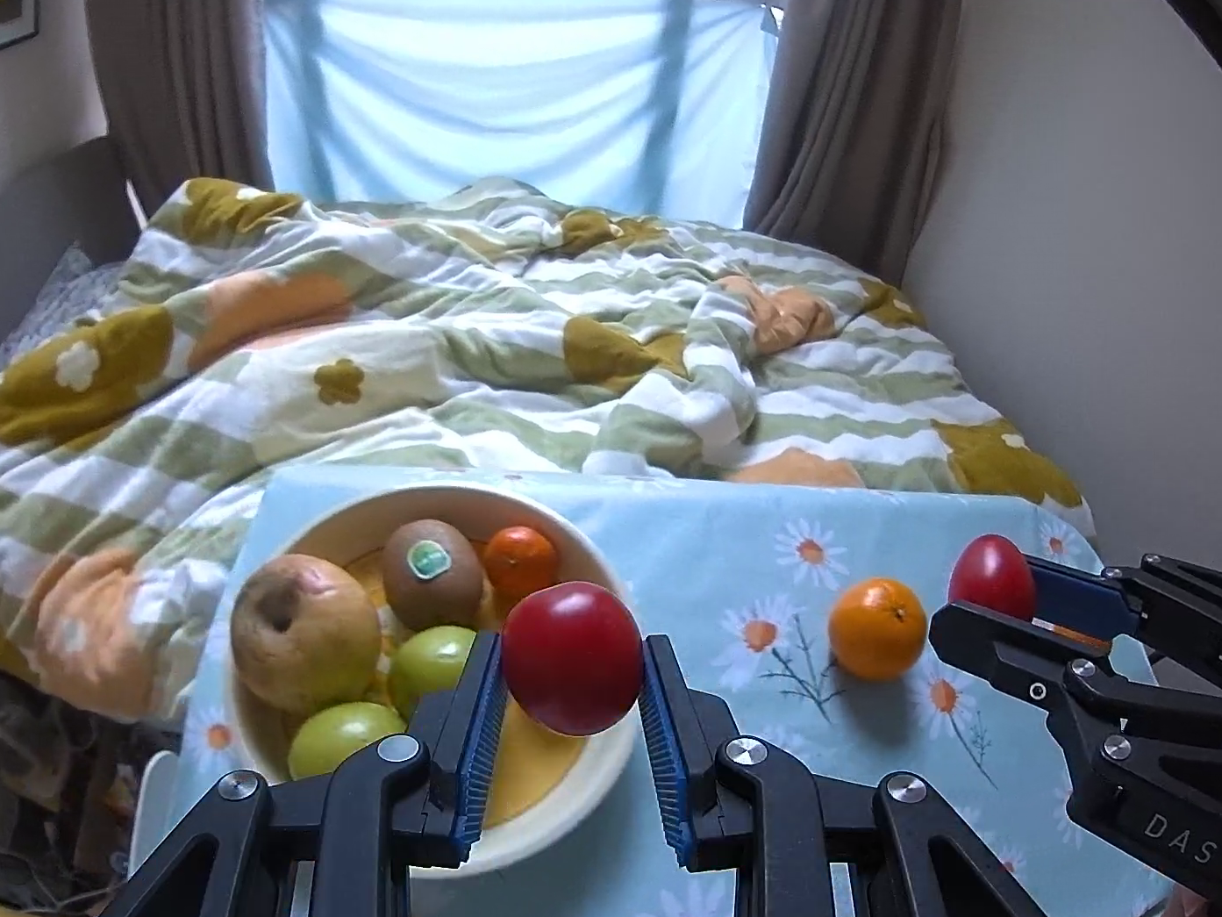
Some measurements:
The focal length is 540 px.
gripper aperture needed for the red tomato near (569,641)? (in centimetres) 3.0 cm
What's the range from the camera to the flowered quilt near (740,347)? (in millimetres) 725 mm
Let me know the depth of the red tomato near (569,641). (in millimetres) 105 mm
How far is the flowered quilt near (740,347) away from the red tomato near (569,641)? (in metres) 0.713 m
